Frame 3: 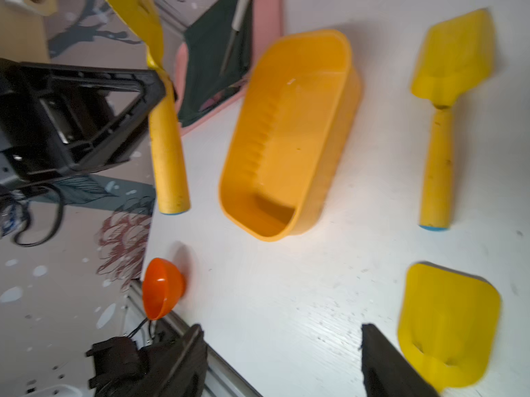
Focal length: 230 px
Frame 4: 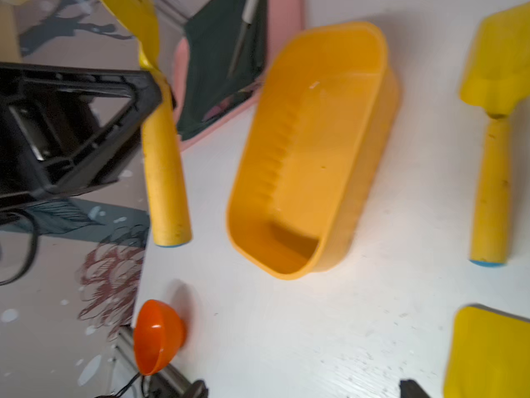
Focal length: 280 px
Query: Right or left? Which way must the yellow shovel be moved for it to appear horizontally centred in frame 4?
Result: Left
